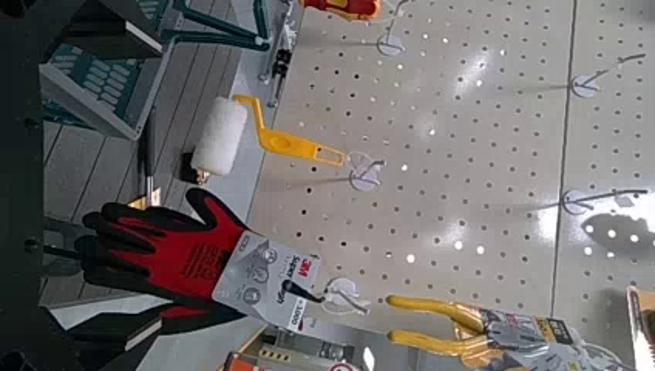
how far away is pixel (150, 243) from the camera in this shot
325 millimetres
Between pixel (102, 81) and pixel (626, 25), what's closest to the camera?
Pixel (102, 81)
How far from the camera would you say pixel (436, 37) is?
486 millimetres
